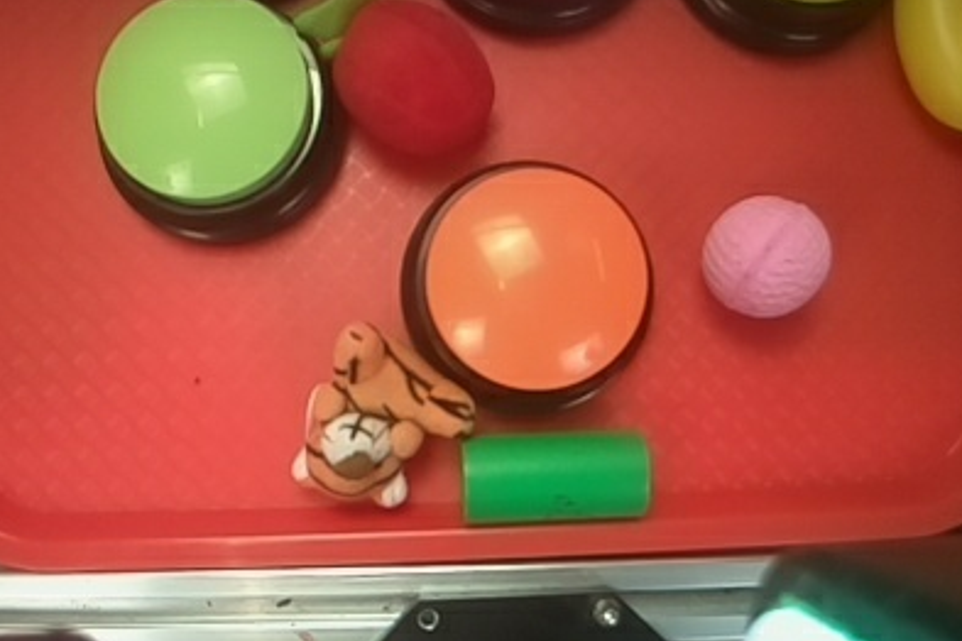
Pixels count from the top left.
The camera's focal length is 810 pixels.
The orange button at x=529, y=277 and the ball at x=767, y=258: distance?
~76 mm

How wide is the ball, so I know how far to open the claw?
~41 mm

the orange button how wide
~78 mm

